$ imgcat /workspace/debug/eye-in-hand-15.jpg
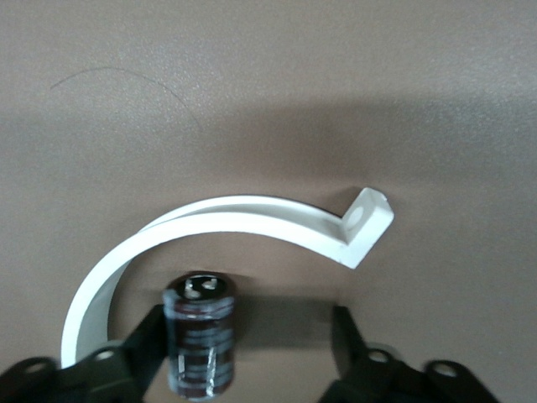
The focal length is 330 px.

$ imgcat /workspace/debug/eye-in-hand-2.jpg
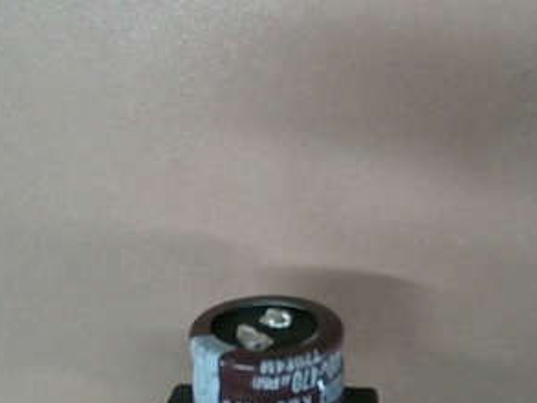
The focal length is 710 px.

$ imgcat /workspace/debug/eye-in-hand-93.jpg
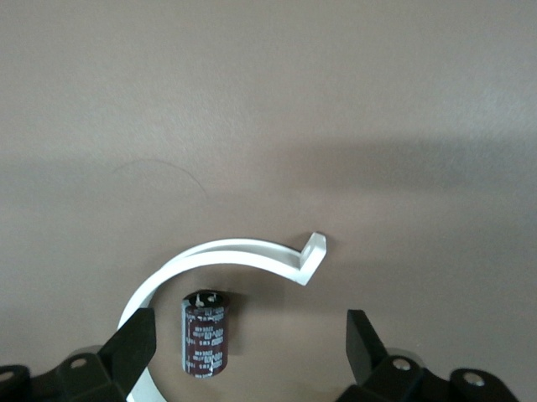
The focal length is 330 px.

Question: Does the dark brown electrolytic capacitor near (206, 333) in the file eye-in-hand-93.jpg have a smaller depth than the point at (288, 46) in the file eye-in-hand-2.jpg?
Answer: no

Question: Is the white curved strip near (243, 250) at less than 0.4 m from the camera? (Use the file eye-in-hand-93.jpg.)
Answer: yes

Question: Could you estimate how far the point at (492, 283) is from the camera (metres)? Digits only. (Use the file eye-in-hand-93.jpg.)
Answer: 0.205

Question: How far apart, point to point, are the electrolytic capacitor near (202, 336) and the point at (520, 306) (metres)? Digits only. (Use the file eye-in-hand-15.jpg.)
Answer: 0.141

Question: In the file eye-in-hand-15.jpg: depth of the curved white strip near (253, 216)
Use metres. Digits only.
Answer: 0.117

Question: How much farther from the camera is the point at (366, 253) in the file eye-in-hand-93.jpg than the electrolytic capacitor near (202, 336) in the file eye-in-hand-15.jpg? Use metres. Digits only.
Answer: 0.077

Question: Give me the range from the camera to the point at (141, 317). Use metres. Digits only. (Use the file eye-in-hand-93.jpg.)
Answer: 0.139

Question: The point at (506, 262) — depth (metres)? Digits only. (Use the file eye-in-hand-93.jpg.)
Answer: 0.202

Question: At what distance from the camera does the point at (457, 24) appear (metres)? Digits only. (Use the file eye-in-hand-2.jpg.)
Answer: 0.161

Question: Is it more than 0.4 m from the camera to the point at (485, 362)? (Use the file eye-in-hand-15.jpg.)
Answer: no

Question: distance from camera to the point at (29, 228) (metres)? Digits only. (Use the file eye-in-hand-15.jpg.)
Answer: 0.151

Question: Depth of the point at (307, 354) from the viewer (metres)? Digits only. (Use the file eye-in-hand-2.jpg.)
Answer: 0.130

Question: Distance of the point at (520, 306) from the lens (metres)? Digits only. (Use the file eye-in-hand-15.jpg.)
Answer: 0.145

